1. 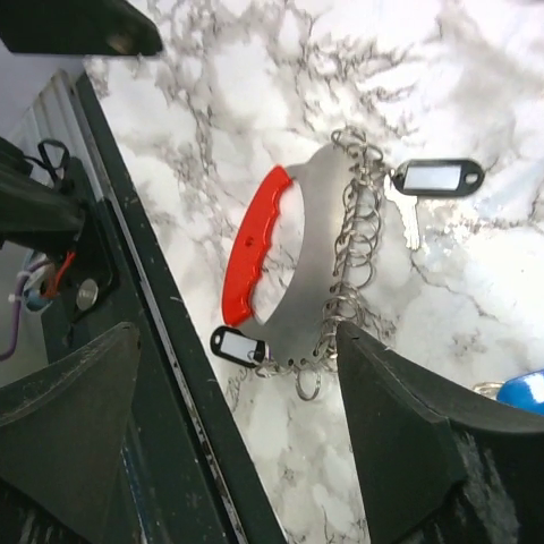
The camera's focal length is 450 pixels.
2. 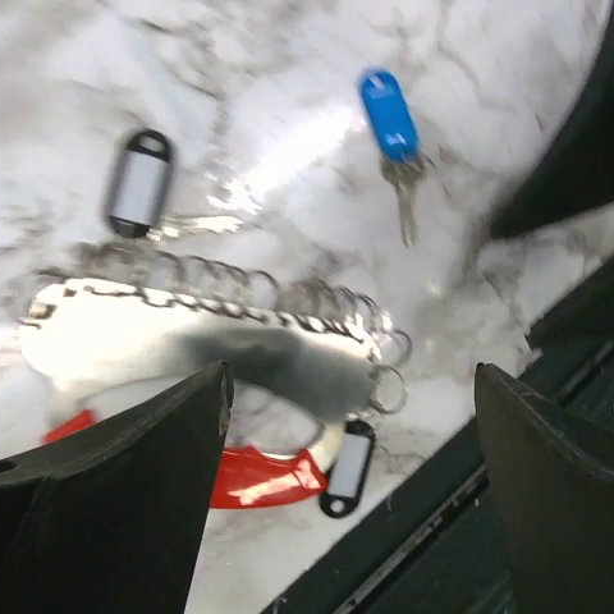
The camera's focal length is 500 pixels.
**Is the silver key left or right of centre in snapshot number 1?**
Right.

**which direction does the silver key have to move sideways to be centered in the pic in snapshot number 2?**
Left.

